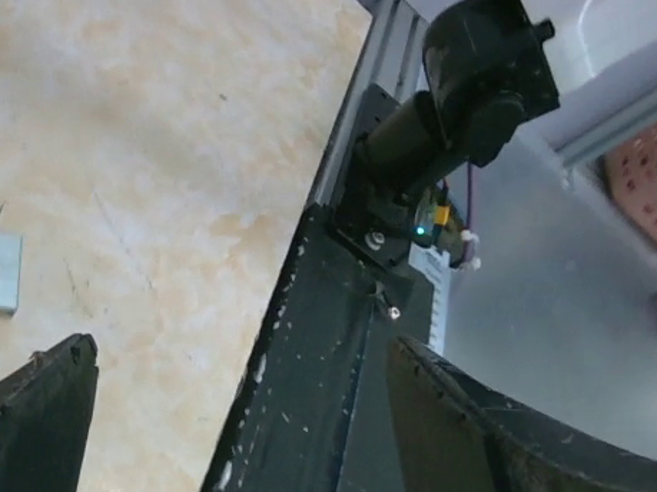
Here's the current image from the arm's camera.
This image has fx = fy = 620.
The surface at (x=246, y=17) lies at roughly 49cm from the camera.
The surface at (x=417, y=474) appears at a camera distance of 13cm.
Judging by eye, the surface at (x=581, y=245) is 72cm from the camera.
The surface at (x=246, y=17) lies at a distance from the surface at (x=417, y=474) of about 44cm.
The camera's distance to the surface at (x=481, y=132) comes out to 41cm.
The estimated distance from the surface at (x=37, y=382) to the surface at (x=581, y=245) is 69cm.
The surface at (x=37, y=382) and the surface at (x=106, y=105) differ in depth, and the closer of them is the surface at (x=37, y=382).
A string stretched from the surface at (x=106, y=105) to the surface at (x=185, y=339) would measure 15cm.
